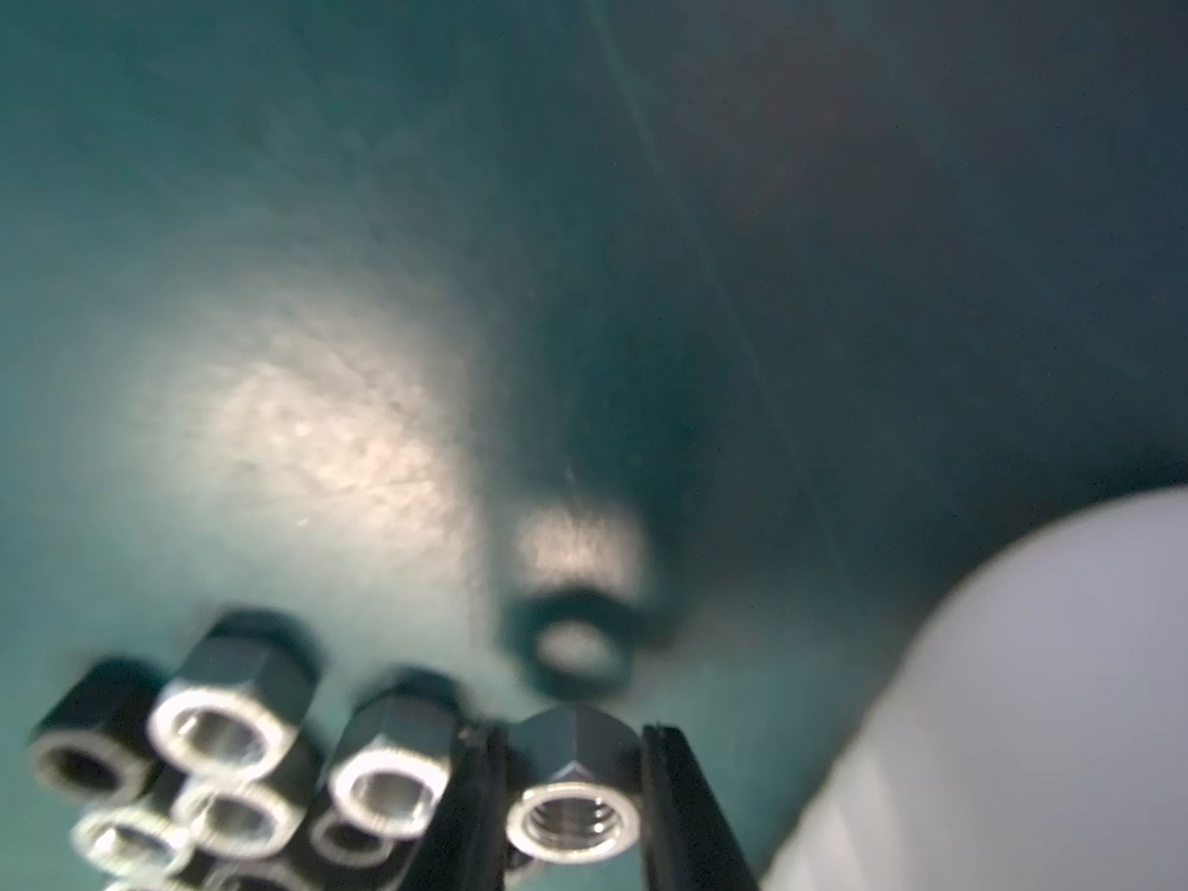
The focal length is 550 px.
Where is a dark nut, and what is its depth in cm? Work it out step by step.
Location: (571, 821)
Endpoints: (573, 706), (573, 863)
Size in pixels = 863 − 706 = 157 px
True size ≈ 2.4 cm
Distance from the camera = focal length × true size ÷ size in pixels = 550 × 2.4 ÷ 157 = 8.4 cm
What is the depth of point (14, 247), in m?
0.073
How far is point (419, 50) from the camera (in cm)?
6.4
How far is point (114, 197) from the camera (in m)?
0.071
